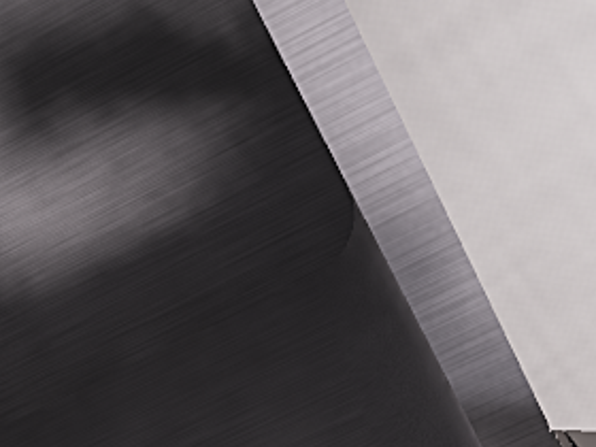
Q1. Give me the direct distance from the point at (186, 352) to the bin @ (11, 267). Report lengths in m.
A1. The distance is about 0.036 meters.

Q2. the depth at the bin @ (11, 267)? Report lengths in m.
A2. That's 0.194 meters.

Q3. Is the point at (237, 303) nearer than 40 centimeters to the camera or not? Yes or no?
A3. yes

